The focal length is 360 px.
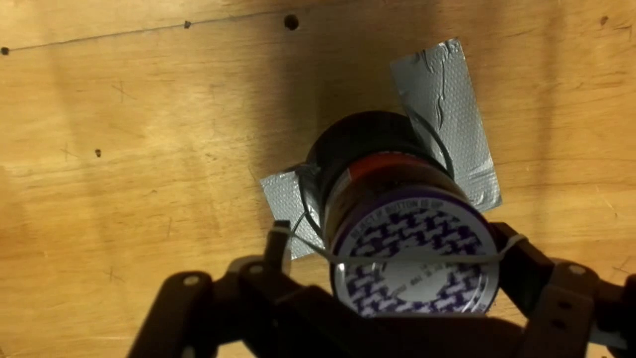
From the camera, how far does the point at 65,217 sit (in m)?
0.285

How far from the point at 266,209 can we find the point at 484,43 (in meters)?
0.193

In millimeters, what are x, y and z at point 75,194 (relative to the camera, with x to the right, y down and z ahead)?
(-187, 10, 279)

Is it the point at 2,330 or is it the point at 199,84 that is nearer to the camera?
the point at 199,84

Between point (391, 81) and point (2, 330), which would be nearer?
point (391, 81)

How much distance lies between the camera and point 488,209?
27.7cm

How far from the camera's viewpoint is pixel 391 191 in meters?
0.140

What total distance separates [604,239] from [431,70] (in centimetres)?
19.2

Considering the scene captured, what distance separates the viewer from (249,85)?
0.837 ft

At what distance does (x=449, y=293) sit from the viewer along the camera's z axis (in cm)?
14.4

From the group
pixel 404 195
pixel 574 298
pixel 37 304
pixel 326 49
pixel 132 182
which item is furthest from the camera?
pixel 37 304

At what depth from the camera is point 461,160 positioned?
267 millimetres

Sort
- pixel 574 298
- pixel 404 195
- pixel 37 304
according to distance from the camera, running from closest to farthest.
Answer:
pixel 574 298 → pixel 404 195 → pixel 37 304

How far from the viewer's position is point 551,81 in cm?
25.1

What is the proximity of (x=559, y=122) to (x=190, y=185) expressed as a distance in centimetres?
27.3

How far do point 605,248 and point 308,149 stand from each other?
0.802 feet

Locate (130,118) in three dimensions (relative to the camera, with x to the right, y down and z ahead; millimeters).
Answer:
(-136, -45, 262)

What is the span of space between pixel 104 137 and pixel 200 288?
0.701 feet

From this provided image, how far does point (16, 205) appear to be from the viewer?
0.926ft

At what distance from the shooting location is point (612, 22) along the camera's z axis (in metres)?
0.240

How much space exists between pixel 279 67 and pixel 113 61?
11.5 centimetres

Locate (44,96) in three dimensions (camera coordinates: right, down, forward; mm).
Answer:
(-195, -60, 259)

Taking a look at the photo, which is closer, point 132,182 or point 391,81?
point 391,81
